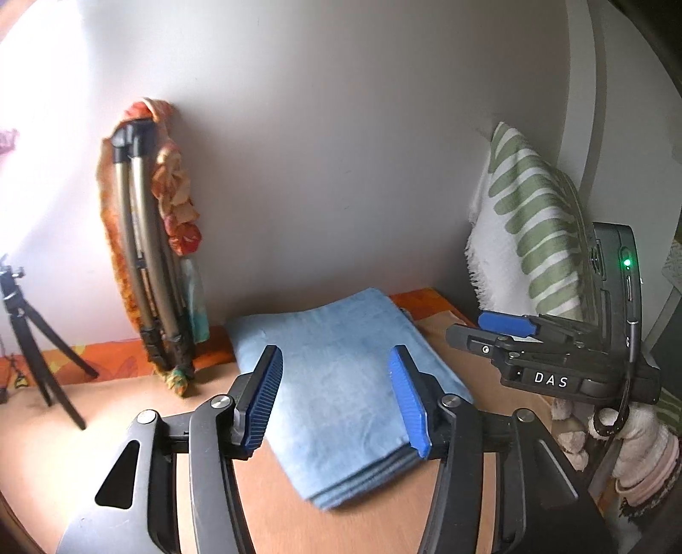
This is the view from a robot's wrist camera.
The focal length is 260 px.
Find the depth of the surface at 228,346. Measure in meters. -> It's roughly 0.33 m from the lens.
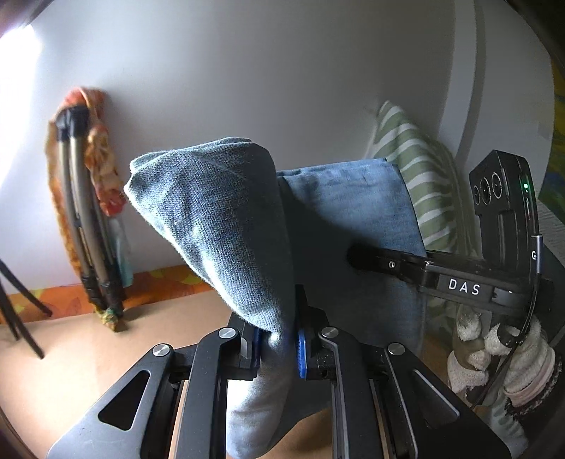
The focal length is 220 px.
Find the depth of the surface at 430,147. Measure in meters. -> It's roughly 0.44 m from the lens.
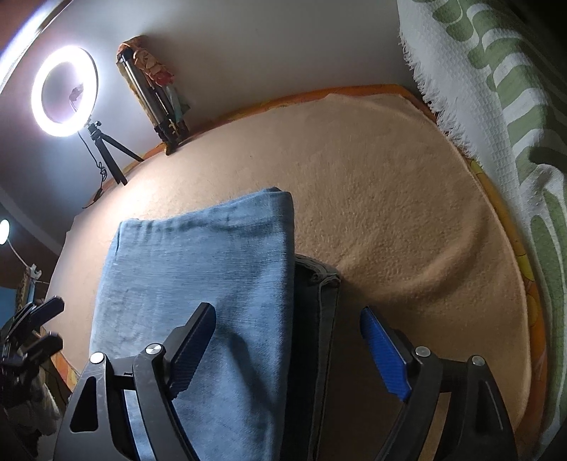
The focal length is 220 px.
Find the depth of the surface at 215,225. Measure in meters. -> It's roughly 0.15 m from the lens.
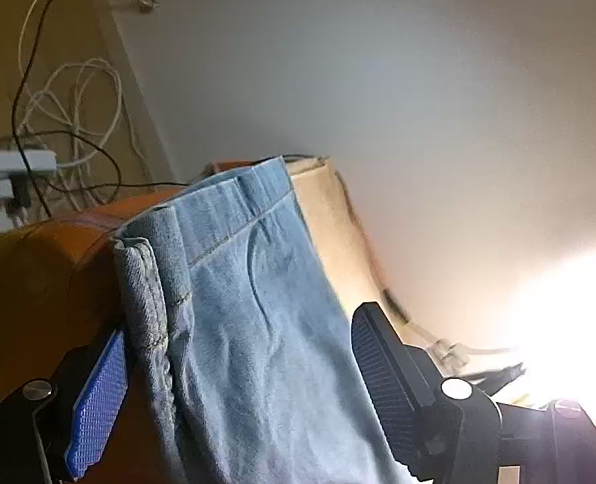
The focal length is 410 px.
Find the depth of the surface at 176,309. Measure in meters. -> It's roughly 0.13 m from the lens.
